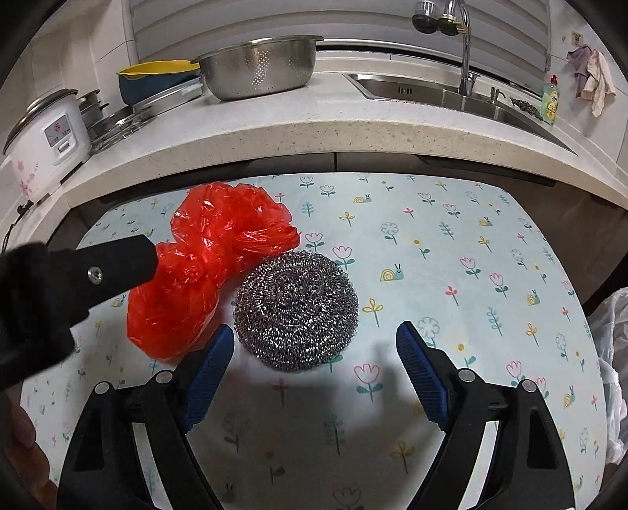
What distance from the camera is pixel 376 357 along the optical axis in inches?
5.42

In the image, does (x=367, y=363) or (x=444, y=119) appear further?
(x=444, y=119)

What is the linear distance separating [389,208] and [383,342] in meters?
0.136

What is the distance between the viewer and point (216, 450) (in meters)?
0.102

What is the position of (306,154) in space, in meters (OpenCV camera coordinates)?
(-0.010, -0.130, 0.268)

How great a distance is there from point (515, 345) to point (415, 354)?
111 millimetres

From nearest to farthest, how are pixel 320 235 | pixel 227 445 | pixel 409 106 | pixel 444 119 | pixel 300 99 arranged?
1. pixel 227 445
2. pixel 320 235
3. pixel 444 119
4. pixel 409 106
5. pixel 300 99

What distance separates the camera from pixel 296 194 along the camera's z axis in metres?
0.254

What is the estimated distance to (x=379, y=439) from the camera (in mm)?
105

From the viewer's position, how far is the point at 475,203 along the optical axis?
0.752 ft

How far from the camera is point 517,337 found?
0.128m

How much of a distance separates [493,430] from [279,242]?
0.187 metres

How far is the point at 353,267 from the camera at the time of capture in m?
0.184

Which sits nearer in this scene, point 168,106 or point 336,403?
point 336,403

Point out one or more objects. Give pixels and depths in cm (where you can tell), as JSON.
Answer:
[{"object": "rice cooker", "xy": [42, 137]}, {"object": "white-lined trash bin", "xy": [612, 353]}, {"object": "steel wool scrubber", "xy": [295, 309], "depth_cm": 12.6}, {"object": "steel colander", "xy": [259, 66], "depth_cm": 30.8}, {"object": "flowered tablecloth", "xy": [451, 255], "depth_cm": 18.4}, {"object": "sink", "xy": [451, 93], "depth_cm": 52.7}]

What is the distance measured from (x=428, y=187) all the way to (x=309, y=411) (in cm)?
25.3

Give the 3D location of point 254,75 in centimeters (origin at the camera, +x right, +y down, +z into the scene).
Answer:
(-10.7, -32.8, 32.1)

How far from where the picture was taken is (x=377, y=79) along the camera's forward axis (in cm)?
54.6
